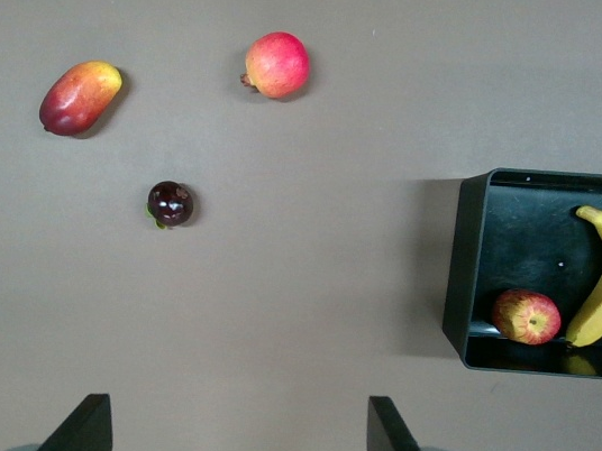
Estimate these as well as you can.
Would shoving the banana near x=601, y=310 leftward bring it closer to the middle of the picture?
yes
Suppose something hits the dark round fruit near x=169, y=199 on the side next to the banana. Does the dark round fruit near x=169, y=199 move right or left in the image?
left
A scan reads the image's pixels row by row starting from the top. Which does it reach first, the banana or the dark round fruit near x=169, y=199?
the dark round fruit
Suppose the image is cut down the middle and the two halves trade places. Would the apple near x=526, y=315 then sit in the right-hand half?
no
